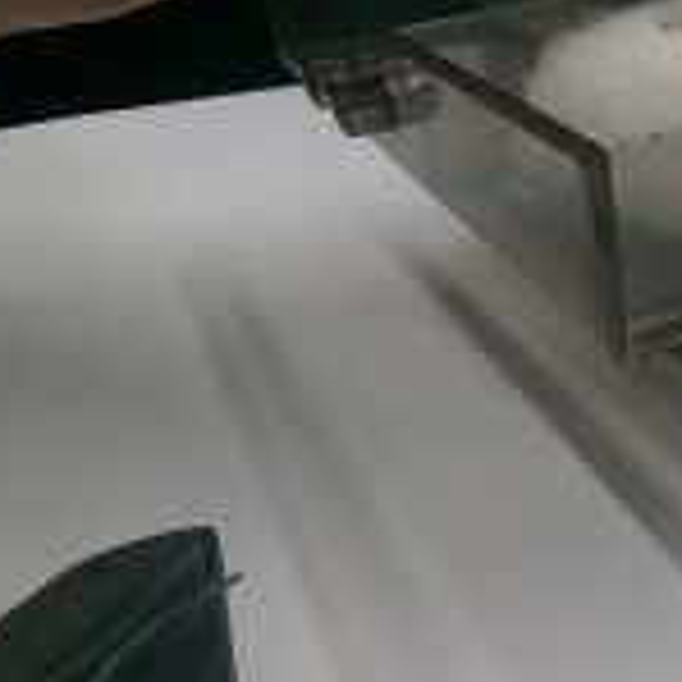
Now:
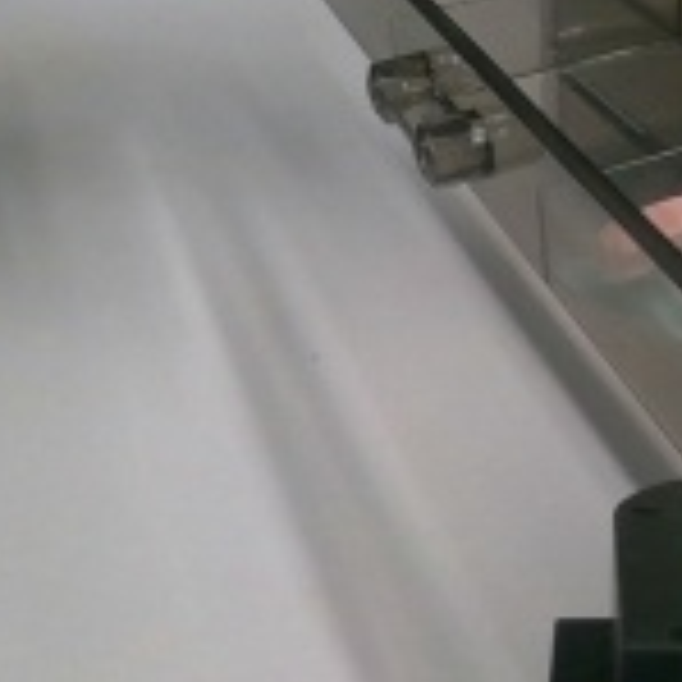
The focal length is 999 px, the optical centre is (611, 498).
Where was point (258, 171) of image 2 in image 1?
[253, 242]
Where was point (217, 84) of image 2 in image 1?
[225, 188]
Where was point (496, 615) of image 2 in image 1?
[421, 520]
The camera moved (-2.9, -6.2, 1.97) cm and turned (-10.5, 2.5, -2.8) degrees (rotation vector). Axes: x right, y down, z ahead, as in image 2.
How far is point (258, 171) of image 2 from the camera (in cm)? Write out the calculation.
In image 1: (253, 242)
Lens distortion: small
Without the rotation = (253, 242) rotated by (10.5, -2.5, 2.8) degrees = (195, 8)
Disparity in y = 8 - 171 = -163 px
Pixels from centre = 8 - 498 = -490 px
Depth = (focal length × move down - pixels from centre × move ahead) / disparity = (999 × (-6.2) - (-490) × 1.97) / (-163) = (-6193.8 - (-965.3)) / (-163) = -5228.5 / (-163) = 32.1 cm
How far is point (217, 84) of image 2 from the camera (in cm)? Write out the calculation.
In image 1: (225, 188)
Lens distortion: small
Without the rotation = (225, 188) rotated by (10.5, -2.5, 2.8) degrees = (162, -58)
Disparity in y = -58 - 84 = -142 px
Pixels from centre = -58 - 498 = -556 px
Depth = (focal length × move down - pixels from centre × move ahead) / disparity = (999 × (-6.2) - (-556) × 1.97) / (-142) = (-6193.8 - (-1095.32)) / (-142) = -5098.48 / (-142) = 35.9 cm
